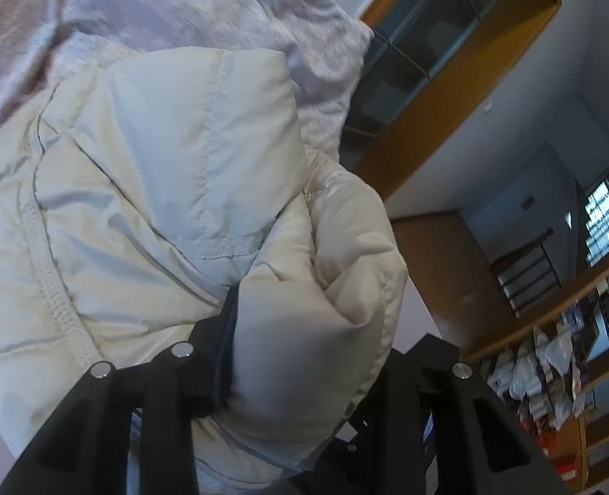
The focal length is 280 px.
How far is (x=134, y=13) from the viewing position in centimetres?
22.1

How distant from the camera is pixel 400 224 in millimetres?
2527

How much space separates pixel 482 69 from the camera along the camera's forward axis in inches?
41.06

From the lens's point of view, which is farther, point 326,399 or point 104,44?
point 104,44

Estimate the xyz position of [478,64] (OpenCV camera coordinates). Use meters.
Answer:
(0.956, -0.948, 1.048)

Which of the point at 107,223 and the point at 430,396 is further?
the point at 107,223

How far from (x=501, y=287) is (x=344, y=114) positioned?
426.0 centimetres

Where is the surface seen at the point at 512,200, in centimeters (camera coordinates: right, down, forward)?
(342.6, -70.6, 361.9)

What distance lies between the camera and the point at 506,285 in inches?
141.36

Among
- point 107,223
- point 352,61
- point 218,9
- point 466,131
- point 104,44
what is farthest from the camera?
point 466,131

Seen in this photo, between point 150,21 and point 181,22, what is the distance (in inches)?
1.78

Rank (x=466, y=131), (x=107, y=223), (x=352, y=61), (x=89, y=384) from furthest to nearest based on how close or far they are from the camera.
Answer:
(x=466, y=131) > (x=352, y=61) > (x=107, y=223) > (x=89, y=384)

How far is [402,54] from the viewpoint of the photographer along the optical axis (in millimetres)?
1039

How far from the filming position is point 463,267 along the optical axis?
9.681 ft

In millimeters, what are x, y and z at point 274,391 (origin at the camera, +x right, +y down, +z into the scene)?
(-8, 42, 74)

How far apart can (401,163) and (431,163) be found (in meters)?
0.20

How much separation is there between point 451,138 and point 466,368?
5.496ft

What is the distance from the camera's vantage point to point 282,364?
0.07 m

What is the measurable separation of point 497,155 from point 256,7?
2.66 m

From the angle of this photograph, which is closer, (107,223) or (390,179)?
(107,223)

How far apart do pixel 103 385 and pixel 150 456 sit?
0.03 metres

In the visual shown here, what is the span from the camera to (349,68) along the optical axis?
49.8 cm

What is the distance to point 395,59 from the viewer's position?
3.477 ft
